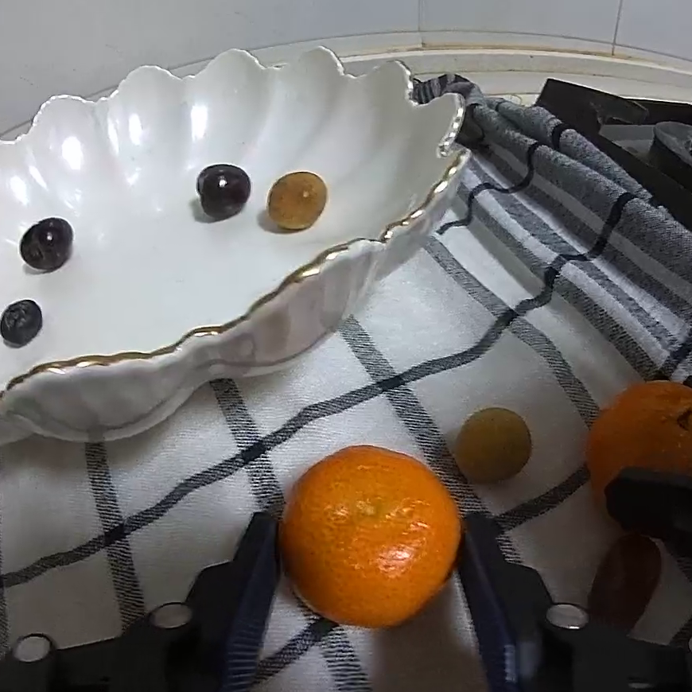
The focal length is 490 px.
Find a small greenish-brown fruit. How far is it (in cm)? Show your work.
Location: (493, 445)
Endpoints: (455, 464), (528, 427)
Apparent span = √((528 - 455)² + (464 - 427)²) = 82 px
Real span ≈ 2.5 cm
Distance from the camera = focal length · real span / apparent span = 490 · 2.5 / 82 = 14.9 cm
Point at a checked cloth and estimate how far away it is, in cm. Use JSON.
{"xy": [390, 369], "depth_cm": 17.4}
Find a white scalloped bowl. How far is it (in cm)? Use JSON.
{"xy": [246, 99], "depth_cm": 25.7}
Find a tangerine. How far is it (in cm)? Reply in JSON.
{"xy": [371, 534], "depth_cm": 10.2}
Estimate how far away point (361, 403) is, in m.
0.166
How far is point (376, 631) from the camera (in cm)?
12.0
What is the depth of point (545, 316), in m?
0.191
